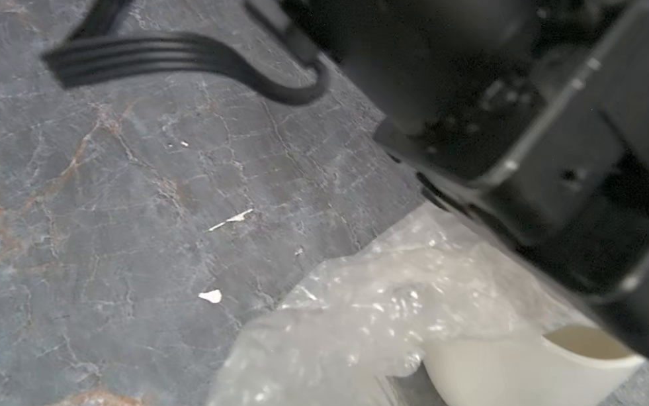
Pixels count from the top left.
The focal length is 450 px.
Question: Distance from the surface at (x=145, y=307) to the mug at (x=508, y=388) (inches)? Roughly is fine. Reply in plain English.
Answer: Straight-line distance, the mug at (x=508, y=388) to the surface at (x=145, y=307): 7 inches.

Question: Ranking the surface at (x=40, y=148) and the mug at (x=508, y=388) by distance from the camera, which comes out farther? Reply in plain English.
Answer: Of the surface at (x=40, y=148) and the mug at (x=508, y=388), the more remote from the camera is the surface at (x=40, y=148).

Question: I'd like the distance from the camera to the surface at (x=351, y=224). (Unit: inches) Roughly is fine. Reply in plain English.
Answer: The distance between the lens and the surface at (x=351, y=224) is 11 inches.

